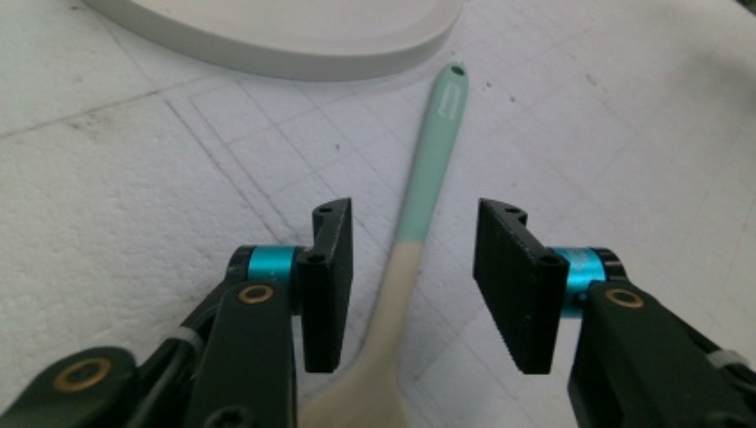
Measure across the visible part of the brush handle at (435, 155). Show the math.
Real size: about 1.3 cm
Endpoints: (415, 150), (448, 159)
Apparent size = sqrt((448 - 415)^2 + (159 - 150)^2) = 34 px
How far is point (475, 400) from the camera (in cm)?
11.2
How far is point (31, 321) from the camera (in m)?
0.090
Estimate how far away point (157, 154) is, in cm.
12.1
